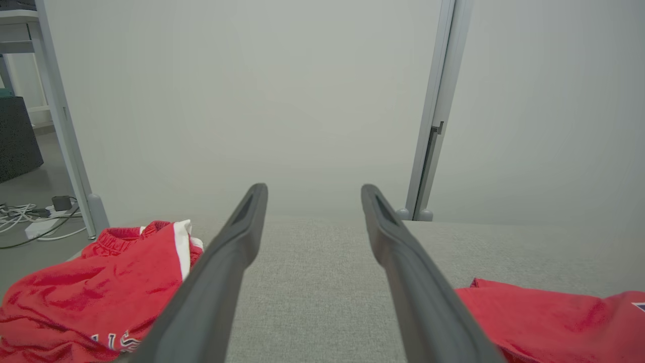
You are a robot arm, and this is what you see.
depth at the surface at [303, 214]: 75.1cm
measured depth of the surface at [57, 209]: 104.8cm
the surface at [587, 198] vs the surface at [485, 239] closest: The surface at [485, 239]
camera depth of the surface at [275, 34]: 57.7cm
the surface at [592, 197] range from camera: 69.4cm
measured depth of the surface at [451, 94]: 61.6cm
